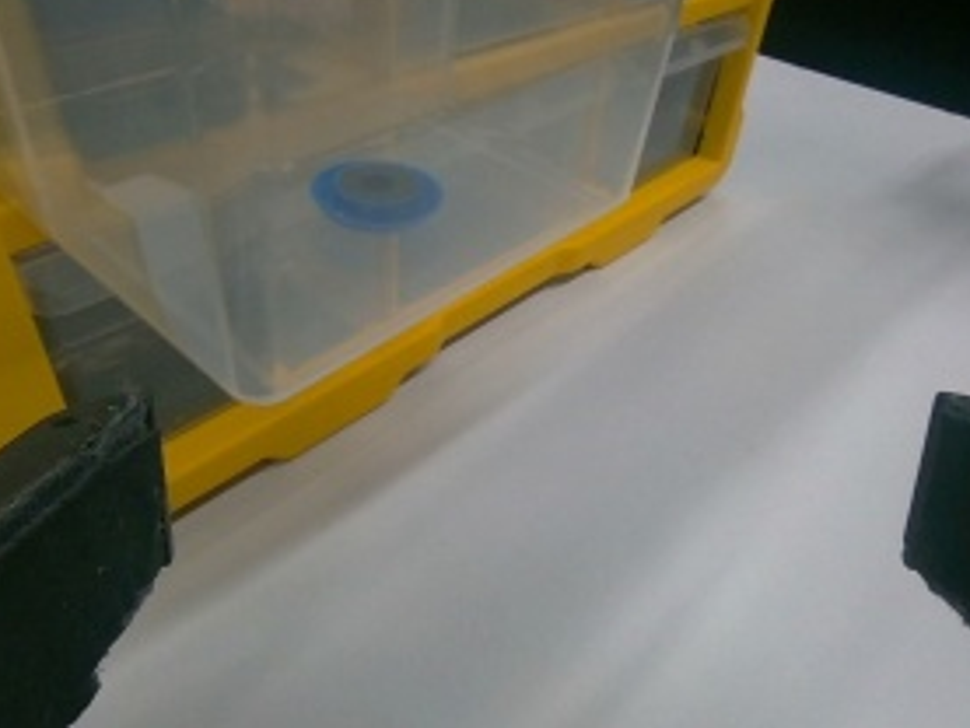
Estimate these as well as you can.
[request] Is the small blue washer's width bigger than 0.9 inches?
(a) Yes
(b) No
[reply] b
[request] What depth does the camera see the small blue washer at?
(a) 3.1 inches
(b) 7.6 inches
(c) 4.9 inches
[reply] c
